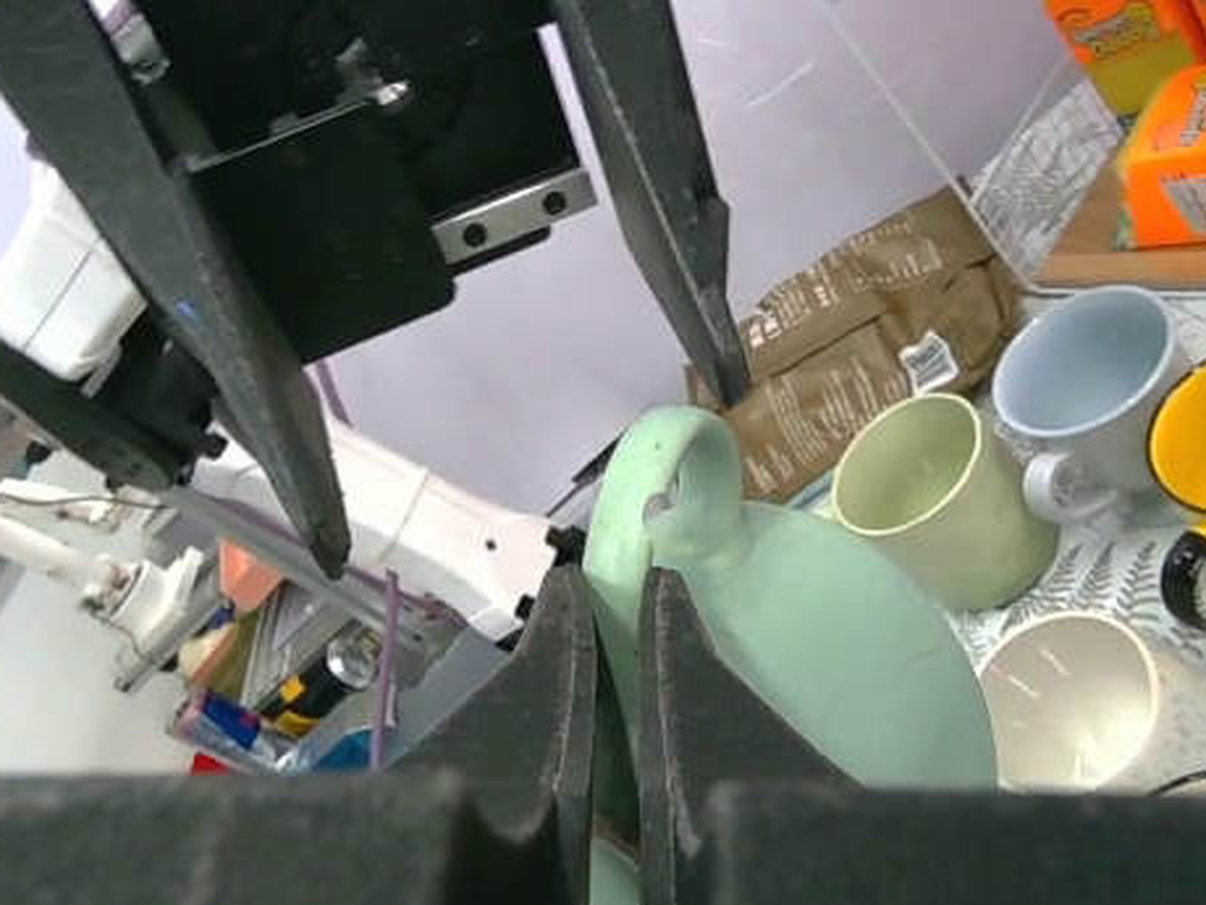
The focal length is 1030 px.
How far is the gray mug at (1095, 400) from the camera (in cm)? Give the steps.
Real span ≈ 10.2 cm
Endpoints: (1082, 295), (1109, 509)
Apparent span = √((1109 − 1082)² + (509 − 295)²) = 216 px
Depth = focal length × real span ÷ apparent span = 1030 × 10.2 ÷ 216 = 48.6 cm
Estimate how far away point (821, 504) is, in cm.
67.8
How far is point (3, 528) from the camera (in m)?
1.315
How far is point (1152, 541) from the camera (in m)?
0.499
